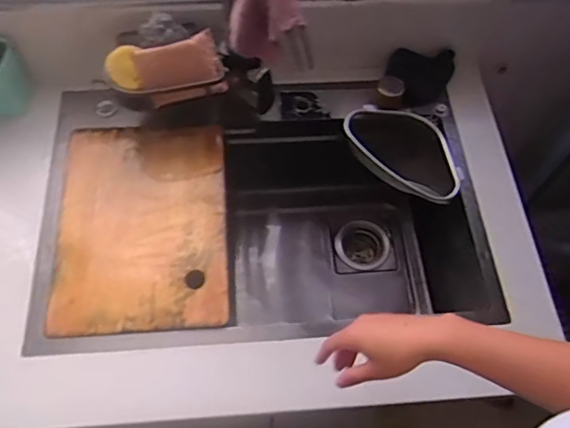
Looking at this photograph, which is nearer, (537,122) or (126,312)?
(126,312)

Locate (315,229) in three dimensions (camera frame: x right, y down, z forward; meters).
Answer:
(0.062, 0.031, 1.080)

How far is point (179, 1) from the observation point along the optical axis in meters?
0.806

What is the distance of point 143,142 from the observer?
88.4cm

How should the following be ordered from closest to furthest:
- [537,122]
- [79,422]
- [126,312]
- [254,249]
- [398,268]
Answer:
[79,422] < [126,312] < [398,268] < [537,122] < [254,249]

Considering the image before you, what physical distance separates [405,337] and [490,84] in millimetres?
704

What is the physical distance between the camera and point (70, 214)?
31.95 inches

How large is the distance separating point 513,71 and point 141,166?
28.41 inches

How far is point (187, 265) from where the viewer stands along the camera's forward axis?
0.768m

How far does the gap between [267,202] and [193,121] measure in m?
0.254

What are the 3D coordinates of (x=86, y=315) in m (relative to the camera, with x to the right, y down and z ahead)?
(-0.271, 0.139, 0.728)

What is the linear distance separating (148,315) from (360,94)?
50.6 cm

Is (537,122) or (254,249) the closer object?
(537,122)

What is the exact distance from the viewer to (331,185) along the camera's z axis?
106.3cm

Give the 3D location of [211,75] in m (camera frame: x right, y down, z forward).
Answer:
(-0.111, -0.207, 0.798)

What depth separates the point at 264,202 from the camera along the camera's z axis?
107.1 centimetres

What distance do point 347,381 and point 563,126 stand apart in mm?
846

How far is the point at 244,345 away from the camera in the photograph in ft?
2.372

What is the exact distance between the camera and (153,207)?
0.819m

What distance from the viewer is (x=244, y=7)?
630 mm

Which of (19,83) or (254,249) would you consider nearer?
(19,83)

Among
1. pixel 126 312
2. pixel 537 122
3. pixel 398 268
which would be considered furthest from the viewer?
pixel 537 122

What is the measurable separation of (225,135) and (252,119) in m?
0.063
